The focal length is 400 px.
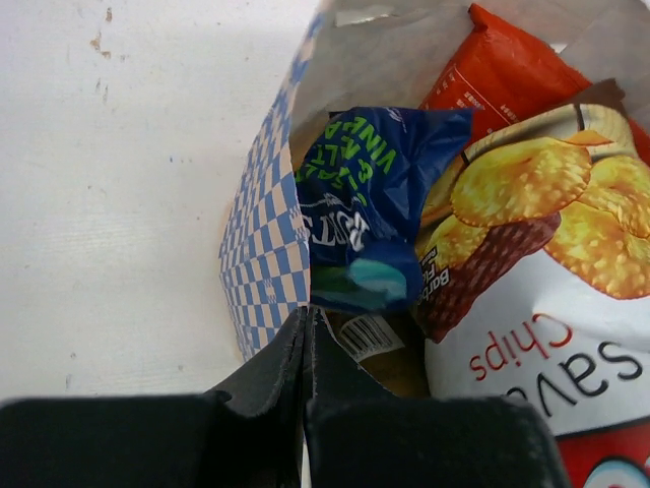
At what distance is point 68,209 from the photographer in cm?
36.0

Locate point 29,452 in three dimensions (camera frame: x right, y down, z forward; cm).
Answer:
(-2.3, 1.6, 3.0)

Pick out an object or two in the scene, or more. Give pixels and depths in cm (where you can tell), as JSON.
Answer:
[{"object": "dark blue packet", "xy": [371, 203], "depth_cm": 20.6}, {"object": "orange packet", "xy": [508, 71], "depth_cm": 23.3}, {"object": "checkered wall", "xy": [266, 254], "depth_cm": 18.9}, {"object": "barcode", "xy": [371, 341]}]

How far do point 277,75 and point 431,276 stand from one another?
30.5 centimetres

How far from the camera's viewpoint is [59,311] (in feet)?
1.154

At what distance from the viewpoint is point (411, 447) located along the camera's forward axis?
0.031m

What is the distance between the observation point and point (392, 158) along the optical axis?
0.700ft

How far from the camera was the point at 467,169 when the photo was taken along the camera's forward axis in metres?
0.234

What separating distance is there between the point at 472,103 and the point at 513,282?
0.415ft

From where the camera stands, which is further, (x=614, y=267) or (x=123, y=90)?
(x=123, y=90)

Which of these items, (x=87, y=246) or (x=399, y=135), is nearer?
(x=399, y=135)

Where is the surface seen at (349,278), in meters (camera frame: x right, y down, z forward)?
(0.009, 0.015, 0.199)

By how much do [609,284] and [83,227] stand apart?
40.0 cm

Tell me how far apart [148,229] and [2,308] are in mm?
137

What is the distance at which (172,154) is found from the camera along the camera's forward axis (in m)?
0.389

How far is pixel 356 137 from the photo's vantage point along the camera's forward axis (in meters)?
0.218

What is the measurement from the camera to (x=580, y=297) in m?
0.166

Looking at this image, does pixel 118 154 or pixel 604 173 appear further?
pixel 118 154
